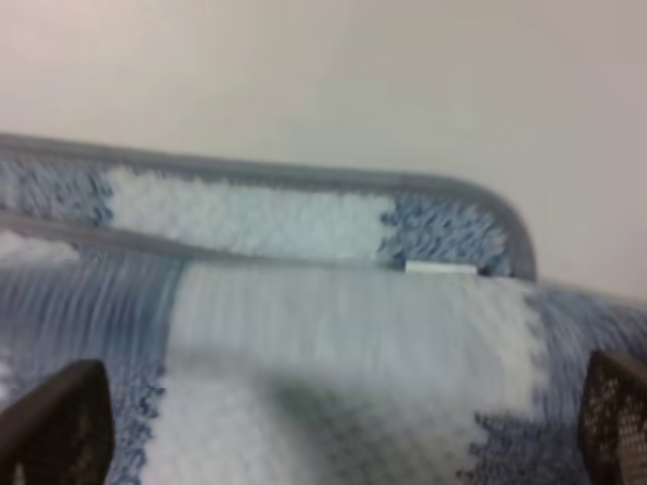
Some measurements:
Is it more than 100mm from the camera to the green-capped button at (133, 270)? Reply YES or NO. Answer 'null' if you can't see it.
null

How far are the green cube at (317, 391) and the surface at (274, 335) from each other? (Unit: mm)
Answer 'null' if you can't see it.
null

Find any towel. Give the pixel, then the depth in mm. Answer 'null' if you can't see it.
(344, 333), 175mm

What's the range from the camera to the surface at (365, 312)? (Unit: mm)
Approximately 177mm

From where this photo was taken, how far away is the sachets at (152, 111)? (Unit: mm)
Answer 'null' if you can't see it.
null

